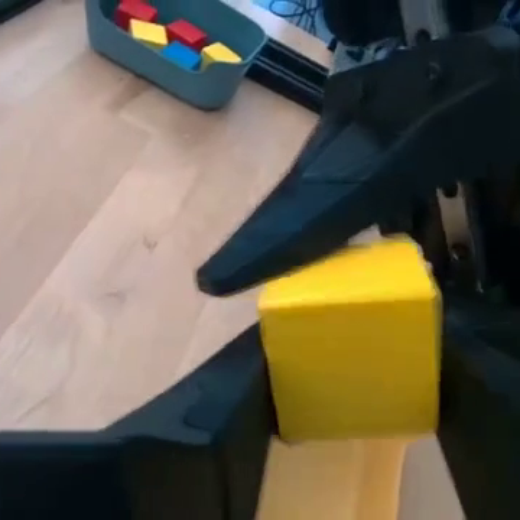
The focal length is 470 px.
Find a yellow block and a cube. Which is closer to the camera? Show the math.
Yellow block: pixel (351, 309), depth ≈ 7.7 cm
Cube: pixel (213, 55), depth ≈ 43.8 cm
Depths: 7.7 < 43.8
Answer: yellow block
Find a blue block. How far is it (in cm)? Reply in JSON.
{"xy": [178, 52], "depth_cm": 42.8}
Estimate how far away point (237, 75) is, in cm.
42.8
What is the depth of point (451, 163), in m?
0.11
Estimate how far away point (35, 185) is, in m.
0.32
